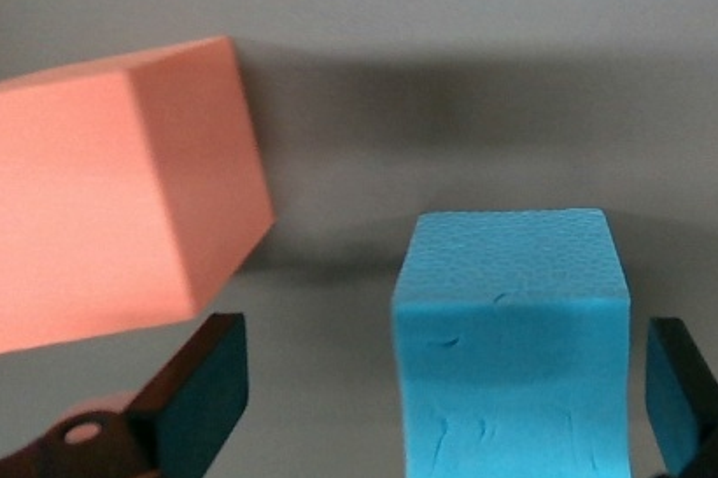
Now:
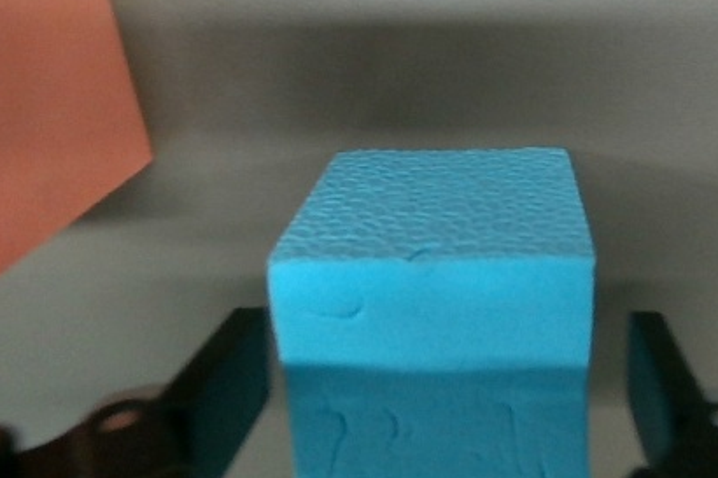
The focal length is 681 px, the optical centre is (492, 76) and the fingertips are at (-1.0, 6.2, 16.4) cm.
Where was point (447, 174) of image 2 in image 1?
[510, 232]
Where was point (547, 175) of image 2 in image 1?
[589, 233]
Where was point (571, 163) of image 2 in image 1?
[606, 221]
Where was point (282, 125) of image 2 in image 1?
[373, 192]
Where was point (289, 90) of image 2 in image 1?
[381, 165]
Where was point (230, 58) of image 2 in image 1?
[335, 142]
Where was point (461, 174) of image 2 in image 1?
[521, 232]
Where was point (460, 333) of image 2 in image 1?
[532, 357]
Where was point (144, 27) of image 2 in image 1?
[271, 120]
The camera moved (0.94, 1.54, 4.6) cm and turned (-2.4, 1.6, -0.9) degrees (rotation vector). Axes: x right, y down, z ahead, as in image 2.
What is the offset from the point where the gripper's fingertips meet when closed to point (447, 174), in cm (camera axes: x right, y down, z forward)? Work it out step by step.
In image 1: (510, 232)
Lens distortion: small
With the camera's turn undone = (510, 232) rotated by (2.4, -1.6, 0.9) degrees = (489, 202)
Parallax in x = 489 - 447 = 42 px
Pixels from centre = 489 - 492 = -3 px
Depth = (focal length * move right - pixels from centre * move ahead) / parallax = (681 * 0.94 - (-3) * 4.6) / 42 = (640.14 - (-13.8)) / 42 = 653.94 / 42 = 15.6 cm
Right of the camera = (x - centre x) * depth / focal length = (447 - 492) * 15.6 / 681 = -1.0 cm
Down from the camera = (y - centre y) * depth / focal length = (174 - 76) * 15.6 / 681 = 2.2 cm
Offset = (right, down, depth) - fingertips = (-1.0, 2.2, 15.6) - (-1.0, 6.2, 16.4) = (0.0, -4.0, -0.8) cm
Between the fingers? no
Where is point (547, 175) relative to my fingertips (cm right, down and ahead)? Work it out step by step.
In image 1: (589, 233)
Lens distortion: small
With the camera's turn undone = (589, 233) rotated by (2.4, -1.6, 0.9) degrees = (567, 204)
Parallax in y = 204 - 175 = 29 px
Pixels from centre = 204 - 76 = 128 px
Depth = (focal length * move down - pixels from centre * move ahead) / parallax = (681 * 1.54 - 128 * 4.6) / 29 = (1048.74 - 588.8) / 29 = 459.94 / 29 = 15.9 cm
Right of the camera = (x - centre x) * depth / focal length = (547 - 492) * 15.9 / 681 = 1.3 cm
Down from the camera = (y - centre y) * depth / focal length = (175 - 76) * 15.9 / 681 = 2.3 cm
Offset = (right, down, depth) - fingertips = (1.3, 2.3, 15.9) - (-1.0, 6.2, 16.4) = (2.3, -3.9, -0.5) cm
Between the fingers? no
